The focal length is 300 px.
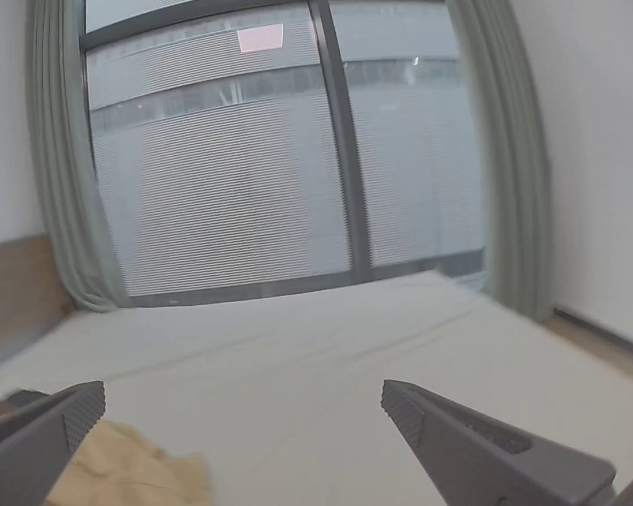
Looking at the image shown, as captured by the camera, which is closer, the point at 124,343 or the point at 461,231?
the point at 124,343

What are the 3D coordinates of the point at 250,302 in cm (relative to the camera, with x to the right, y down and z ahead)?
(-31.2, 23.7, 140.0)

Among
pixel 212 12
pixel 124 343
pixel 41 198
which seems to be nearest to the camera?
pixel 124 343

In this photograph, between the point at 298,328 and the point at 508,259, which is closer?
the point at 298,328

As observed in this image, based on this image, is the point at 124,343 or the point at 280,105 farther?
the point at 280,105

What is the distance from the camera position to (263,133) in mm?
1468

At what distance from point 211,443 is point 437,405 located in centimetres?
63.0

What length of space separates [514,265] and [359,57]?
1341 mm

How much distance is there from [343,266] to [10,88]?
6.877 ft

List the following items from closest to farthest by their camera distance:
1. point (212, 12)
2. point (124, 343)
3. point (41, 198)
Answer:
point (124, 343) < point (41, 198) < point (212, 12)

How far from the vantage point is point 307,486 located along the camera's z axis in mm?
450

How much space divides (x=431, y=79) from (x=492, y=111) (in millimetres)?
358

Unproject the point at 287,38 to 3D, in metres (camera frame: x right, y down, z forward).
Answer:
(-0.108, -1.162, 1.407)

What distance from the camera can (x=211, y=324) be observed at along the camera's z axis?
3.789 feet

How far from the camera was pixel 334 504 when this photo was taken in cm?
41.1

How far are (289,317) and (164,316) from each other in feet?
1.980

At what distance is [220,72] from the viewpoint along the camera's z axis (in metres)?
1.368

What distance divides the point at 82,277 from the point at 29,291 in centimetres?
29.1

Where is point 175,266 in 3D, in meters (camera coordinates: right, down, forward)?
(-0.755, 0.082, 1.495)

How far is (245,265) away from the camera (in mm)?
1570

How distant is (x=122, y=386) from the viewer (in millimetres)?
709

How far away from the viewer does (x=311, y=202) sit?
62.10 inches

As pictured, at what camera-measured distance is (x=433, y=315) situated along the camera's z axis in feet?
3.459
